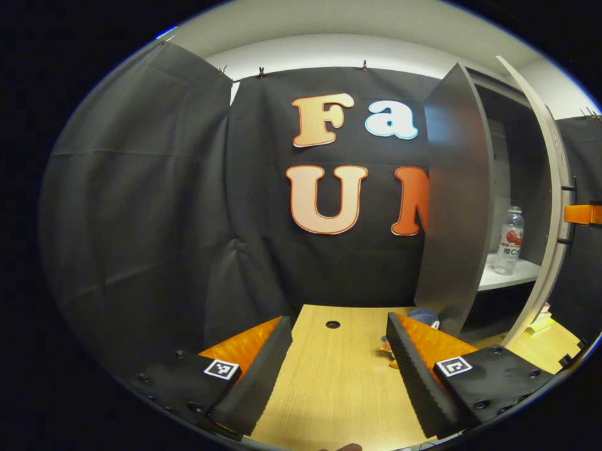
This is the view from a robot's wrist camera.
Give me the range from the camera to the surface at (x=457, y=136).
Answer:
Relative to the camera, the surface at (x=457, y=136) sits at a depth of 36.3 cm.
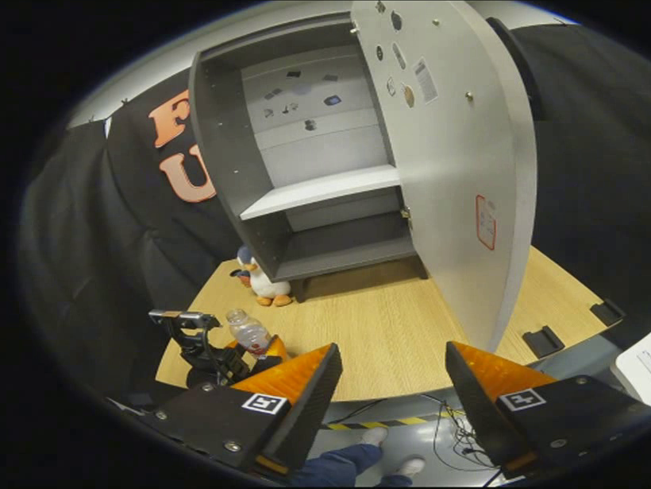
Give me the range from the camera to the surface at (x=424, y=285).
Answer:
Relative to the camera, the surface at (x=424, y=285) sits at a depth of 63.9 cm.
